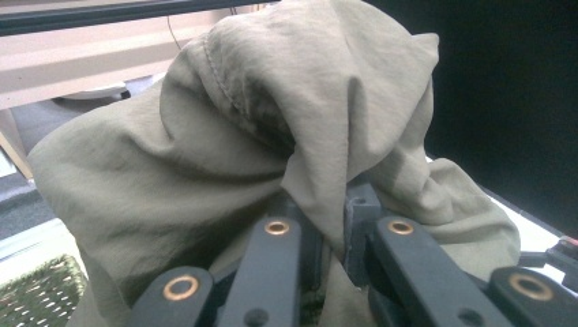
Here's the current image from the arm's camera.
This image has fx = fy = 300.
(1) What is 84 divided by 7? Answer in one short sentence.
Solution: 84 divided by 7 is 12.
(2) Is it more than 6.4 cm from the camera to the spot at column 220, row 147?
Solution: Yes
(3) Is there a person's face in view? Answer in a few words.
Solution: No, no face is visible.
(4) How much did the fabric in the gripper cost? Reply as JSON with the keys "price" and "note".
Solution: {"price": null, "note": "The photo can't show what the fabric cost."}
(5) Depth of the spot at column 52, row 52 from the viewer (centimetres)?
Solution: Around 105.7 cm.
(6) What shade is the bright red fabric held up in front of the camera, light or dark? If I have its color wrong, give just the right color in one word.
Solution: Khaki
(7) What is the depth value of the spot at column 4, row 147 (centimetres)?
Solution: Estimated at 110.4 cm.
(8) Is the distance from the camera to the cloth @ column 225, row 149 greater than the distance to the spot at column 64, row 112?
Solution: No
